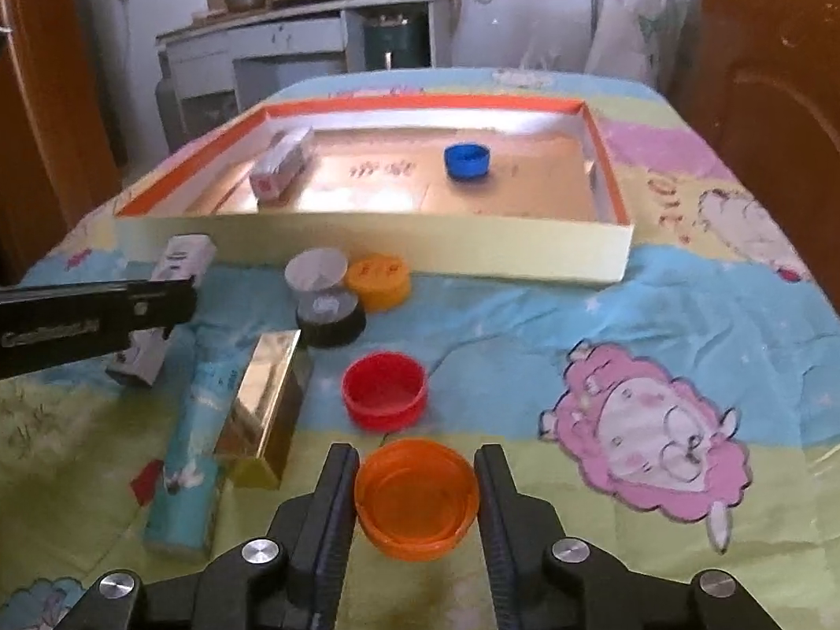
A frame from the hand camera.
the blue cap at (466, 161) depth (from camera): 12 inches.
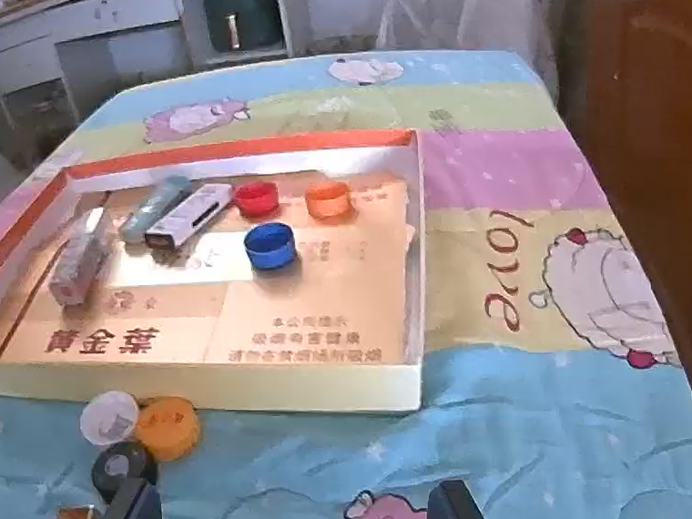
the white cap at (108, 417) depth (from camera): 10 inches.
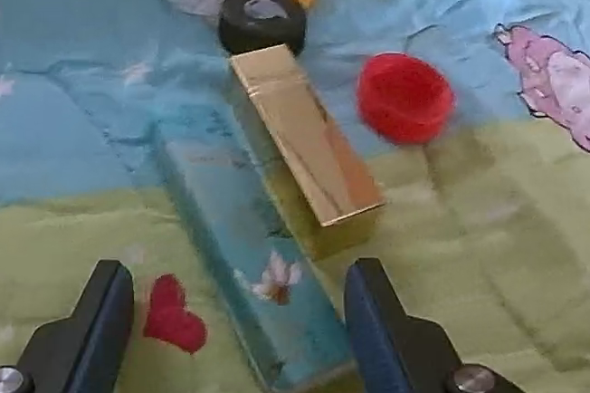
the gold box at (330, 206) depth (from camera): 5 inches.
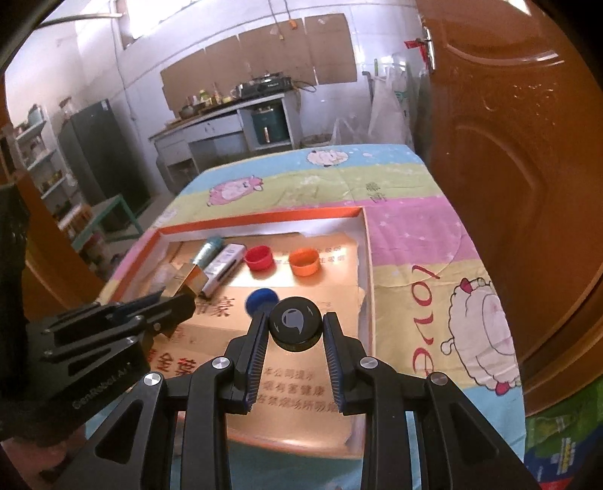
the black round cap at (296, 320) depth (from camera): 5 inches.
